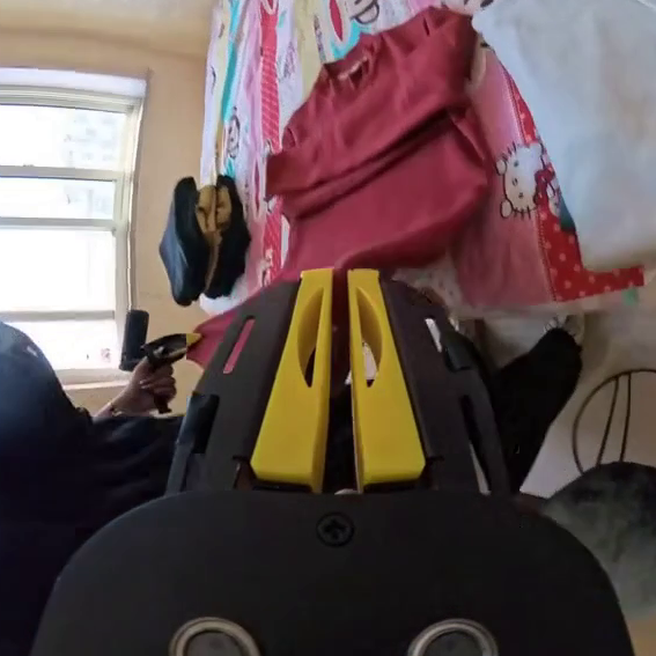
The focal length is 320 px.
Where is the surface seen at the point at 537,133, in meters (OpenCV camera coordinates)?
(0.216, -0.191, 0.248)

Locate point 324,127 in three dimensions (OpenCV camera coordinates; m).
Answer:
(-0.008, -0.358, 0.511)

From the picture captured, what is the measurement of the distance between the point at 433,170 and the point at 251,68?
0.794 metres

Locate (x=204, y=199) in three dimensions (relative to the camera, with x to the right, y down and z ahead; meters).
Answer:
(-0.356, -0.355, 0.831)

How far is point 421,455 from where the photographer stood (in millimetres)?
66

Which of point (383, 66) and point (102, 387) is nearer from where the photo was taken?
point (383, 66)

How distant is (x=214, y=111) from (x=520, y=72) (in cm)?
117.6

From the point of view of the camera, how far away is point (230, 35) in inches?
35.05

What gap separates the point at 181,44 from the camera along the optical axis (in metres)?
1.312

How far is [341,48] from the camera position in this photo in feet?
1.520

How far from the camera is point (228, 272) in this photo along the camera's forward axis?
86.7 cm

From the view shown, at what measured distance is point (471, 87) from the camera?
0.298 meters

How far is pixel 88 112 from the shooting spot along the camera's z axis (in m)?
1.307

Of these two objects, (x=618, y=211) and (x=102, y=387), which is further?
(x=102, y=387)

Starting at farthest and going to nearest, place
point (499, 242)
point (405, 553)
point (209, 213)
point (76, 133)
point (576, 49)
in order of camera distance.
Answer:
point (76, 133) → point (209, 213) → point (499, 242) → point (576, 49) → point (405, 553)

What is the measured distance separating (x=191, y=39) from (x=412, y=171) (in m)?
1.921

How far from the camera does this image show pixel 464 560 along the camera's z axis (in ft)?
0.146

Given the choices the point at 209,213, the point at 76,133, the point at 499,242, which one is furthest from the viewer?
the point at 76,133

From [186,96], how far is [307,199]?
1.611 meters

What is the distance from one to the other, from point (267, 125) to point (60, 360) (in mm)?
1602

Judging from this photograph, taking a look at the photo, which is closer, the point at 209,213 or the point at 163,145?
the point at 209,213

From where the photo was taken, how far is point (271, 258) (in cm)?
71.1

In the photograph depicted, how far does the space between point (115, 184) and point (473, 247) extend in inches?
74.35
